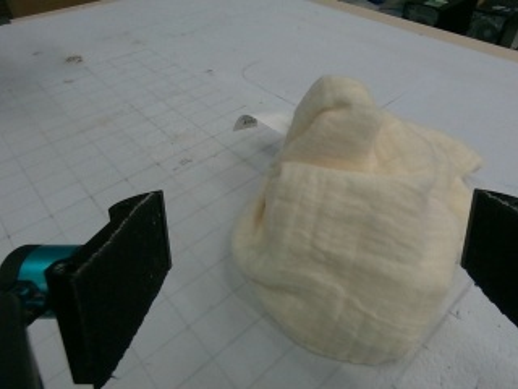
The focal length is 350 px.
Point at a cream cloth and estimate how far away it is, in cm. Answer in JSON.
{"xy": [348, 237], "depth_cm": 14.0}
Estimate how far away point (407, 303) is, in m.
0.138
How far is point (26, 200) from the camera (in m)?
0.222
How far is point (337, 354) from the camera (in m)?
0.148
